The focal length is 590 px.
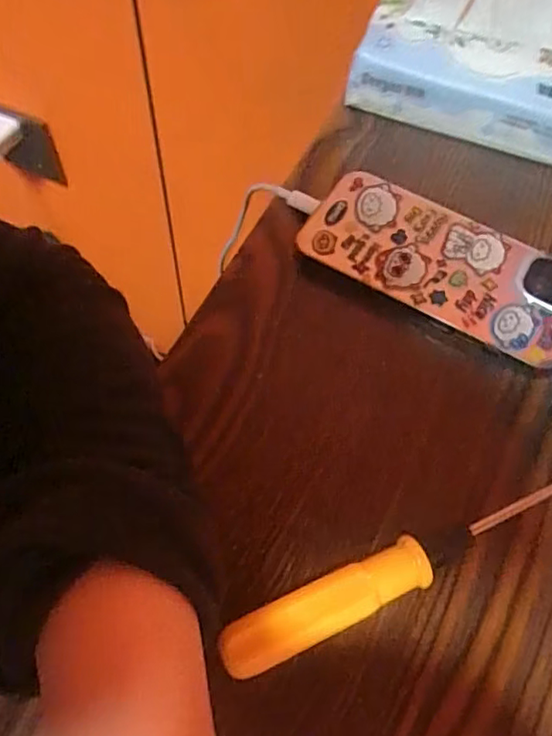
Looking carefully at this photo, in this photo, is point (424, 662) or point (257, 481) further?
point (257, 481)

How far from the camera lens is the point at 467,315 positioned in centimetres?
28.3

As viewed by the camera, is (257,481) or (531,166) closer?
(257,481)

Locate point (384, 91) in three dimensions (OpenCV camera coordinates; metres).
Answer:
(0.062, -0.158, 0.341)

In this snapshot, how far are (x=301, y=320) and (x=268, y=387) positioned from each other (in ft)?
0.134

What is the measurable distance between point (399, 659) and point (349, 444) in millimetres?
88

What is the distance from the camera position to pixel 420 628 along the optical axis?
0.224 m

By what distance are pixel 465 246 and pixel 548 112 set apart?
9.4 centimetres

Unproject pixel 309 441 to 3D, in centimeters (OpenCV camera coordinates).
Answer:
(1.5, 3.3, 26.2)

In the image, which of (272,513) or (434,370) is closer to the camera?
(272,513)

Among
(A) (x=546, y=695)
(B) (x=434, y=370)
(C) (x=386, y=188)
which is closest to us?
(A) (x=546, y=695)

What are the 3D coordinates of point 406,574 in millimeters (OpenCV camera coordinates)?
(49, 78, 220)

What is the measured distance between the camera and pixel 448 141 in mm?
352

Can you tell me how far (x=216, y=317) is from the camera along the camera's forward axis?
0.929 feet

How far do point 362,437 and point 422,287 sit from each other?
83 millimetres

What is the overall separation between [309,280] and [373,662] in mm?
176

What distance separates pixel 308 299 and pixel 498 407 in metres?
0.105

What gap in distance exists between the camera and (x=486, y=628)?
224mm

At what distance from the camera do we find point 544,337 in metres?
0.277

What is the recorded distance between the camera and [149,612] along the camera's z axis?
0.490ft

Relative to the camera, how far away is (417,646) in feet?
0.727

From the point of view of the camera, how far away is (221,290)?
29.1 centimetres

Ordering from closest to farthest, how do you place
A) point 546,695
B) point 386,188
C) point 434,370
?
point 546,695, point 434,370, point 386,188
